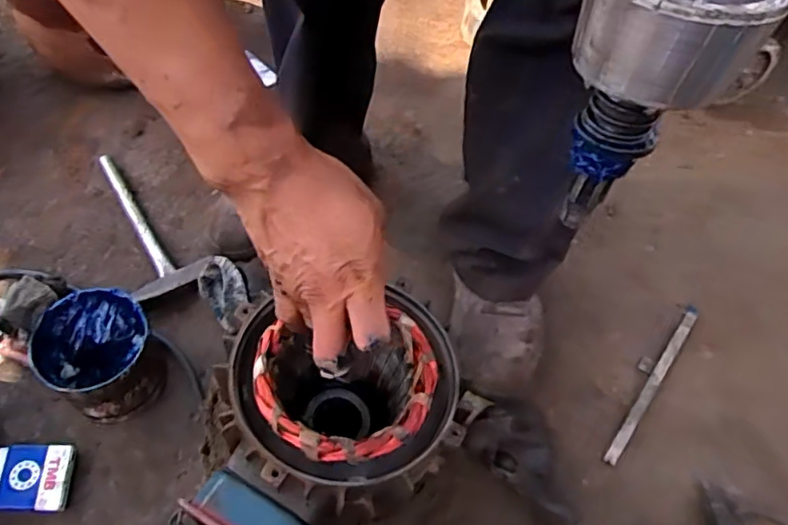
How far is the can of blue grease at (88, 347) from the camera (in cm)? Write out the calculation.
Endpoints: (27, 354), (164, 355)
Physical size ≈ 15.4 cm
Size in pixels = √((164 - 27)² + (355 - 354)²) = 137 px
Focal length ≈ 580 px
Distance from the camera = focal length · physical size / size in pixels = 580 · 15.4 / 137 = 65.2 cm
